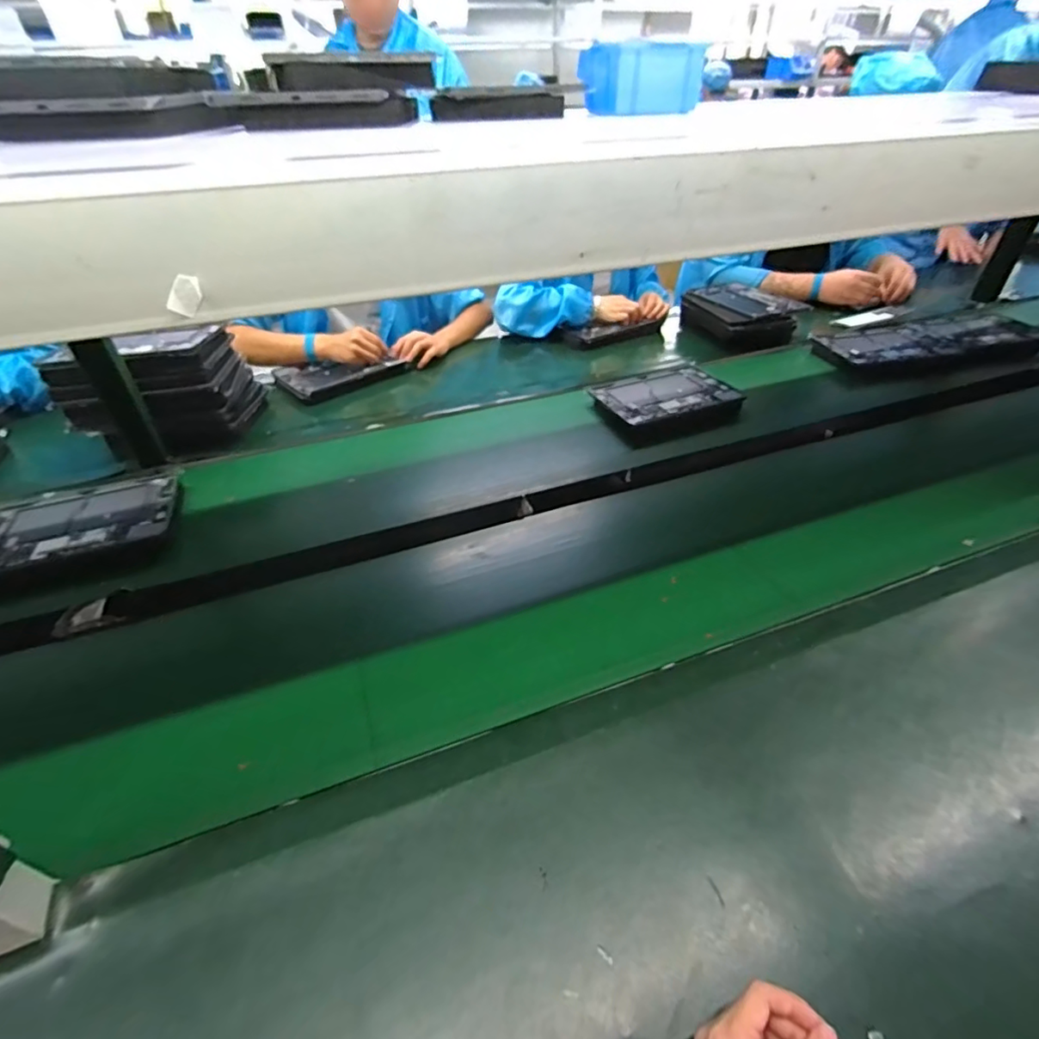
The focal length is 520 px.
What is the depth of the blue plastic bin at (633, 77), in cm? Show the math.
Edge pixels: (577, 77), (702, 77)
Actual size ≈ 15.2 cm
Size in the image = 702 − 577 = 125 px
Distance = focal length × actual size / size in the image = 520 × 15.2 / 125 = 63.2 cm
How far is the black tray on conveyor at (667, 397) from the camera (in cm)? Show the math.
Edge pixels: (607, 420), (738, 389)
Actual size ≈ 26.5 cm
Size in the image = √((738 − 607)² + (420 − 389)²) = 135 px
Distance = focal length × actual size / size in the image = 520 × 26.5 / 135 = 102.1 cm
